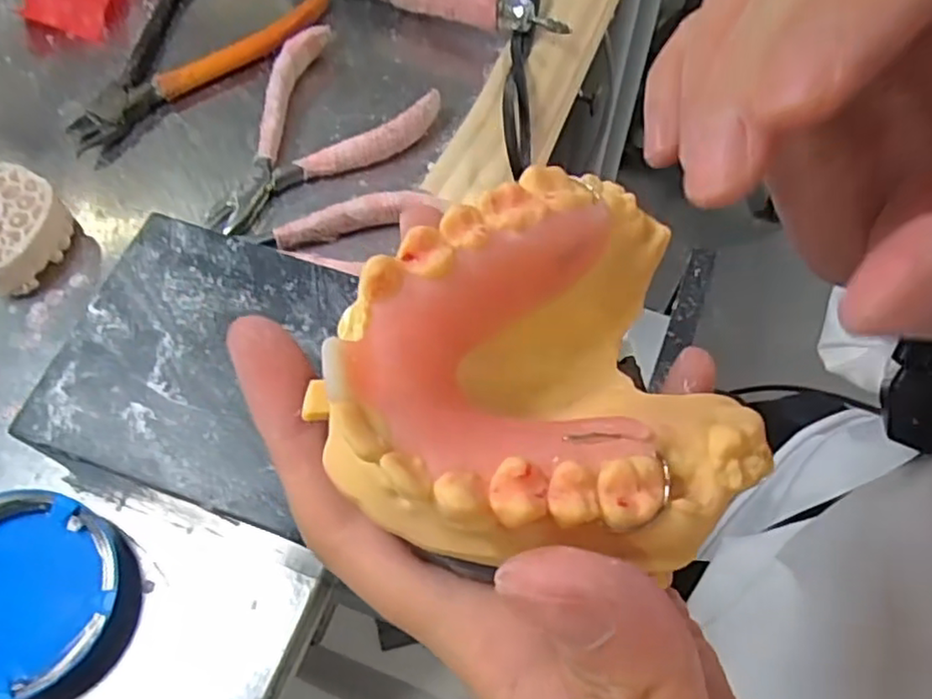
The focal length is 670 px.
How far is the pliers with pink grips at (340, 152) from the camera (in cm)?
32.7
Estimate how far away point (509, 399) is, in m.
0.10
